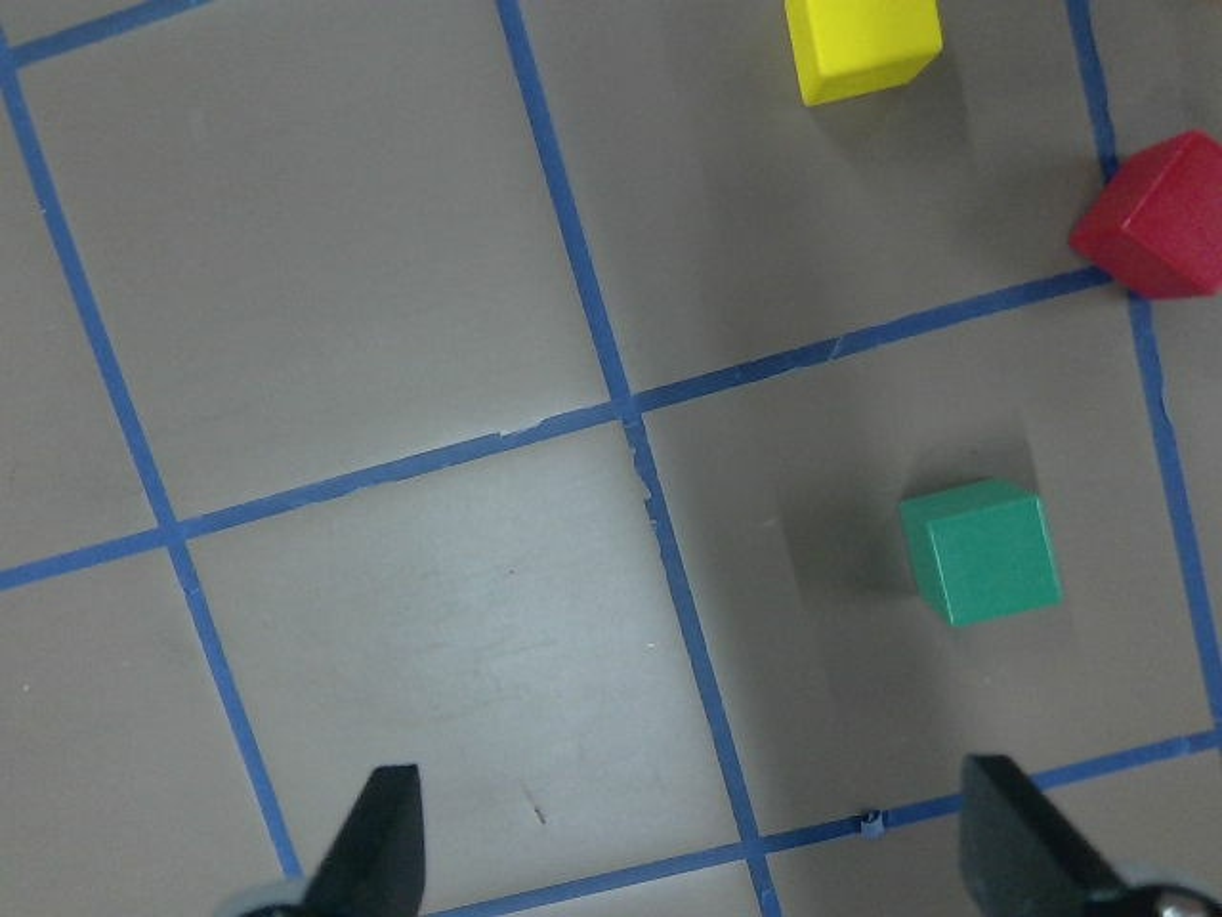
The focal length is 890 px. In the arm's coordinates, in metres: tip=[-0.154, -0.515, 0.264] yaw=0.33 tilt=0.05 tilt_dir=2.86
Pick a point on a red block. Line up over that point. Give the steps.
Red block: pixel (1152, 218)
Where the gripper would land: (669, 532)
Error right in the picture ≈ 0.196 m
Error up in the picture ≈ 0.134 m
Picture right, in the arm's axes = (cos(yaw), sin(yaw)) = (cos(0.33), sin(0.33)) = (0.946, 0.324)
Picture up, in the arm's axes = (-sin(yaw), cos(yaw)) = (-0.324, 0.946)
Move = error right × picture right + error up × picture up = 0.196 × (0.946, 0.324) + 0.134 × (-0.324, 0.946) = (0.142, 0.190) m
Goal = tip + move = (-0.154, -0.515) + (0.142, 0.190) = (-0.012, -0.325) m
Distance to move = √(0.142² + 0.190²) = 0.237 m
Lined up before moving (within 0.02 m)? 0.237 ≥ 0.02, so no
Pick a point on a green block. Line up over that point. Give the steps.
Green block: pixel (984, 554)
Where the gripper would land: (669, 532)
Error right in the picture ≈ 0.134 m
Error up in the picture ≈ -0.004 m
Picture right, in the arm's axes = (cos(yaw), sin(yaw)) = (cos(0.33), sin(0.33)) = (0.946, 0.324)
Picture up, in the arm's axes = (-sin(yaw), cos(yaw)) = (-0.324, 0.946)
Move = error right × picture right + error up × picture up = 0.134 × (0.946, 0.324) + (-0.004) × (-0.324, 0.946) = (0.128, 0.040) m
Goal = tip + move = (-0.154, -0.515) + (0.128, 0.040) = (-0.026, -0.475) m
Distance to move = √(0.128² + 0.040²) = 0.134 m
Lined up before moving (within 0.02 m)? 0.134 ≥ 0.02, so no
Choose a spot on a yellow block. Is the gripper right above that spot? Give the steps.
Yellow block: pixel (867, 46)
Where the gripper would land: (669, 532)
Error right in the picture ≈ 0.081 m
Error up in the picture ≈ 0.204 m
Picture right, in the arm's axes = (cos(yaw), sin(yaw)) = (cos(0.33), sin(0.33)) = (0.946, 0.324)
Picture up, in the arm's axes = (-sin(yaw), cos(yaw)) = (-0.324, 0.946)
Move = error right × picture right + error up × picture up = 0.081 × (0.946, 0.324) + 0.204 × (-0.324, 0.946) = (0.011, 0.219) m
Goal = tip + move = (-0.154, -0.515) + (0.011, 0.219) = (-0.143, -0.296) m
Distance to move = √(0.011² + 0.219²) = 0.219 m
Lined up (within 0.02 m)? 0.219 ≥ 0.02, so no
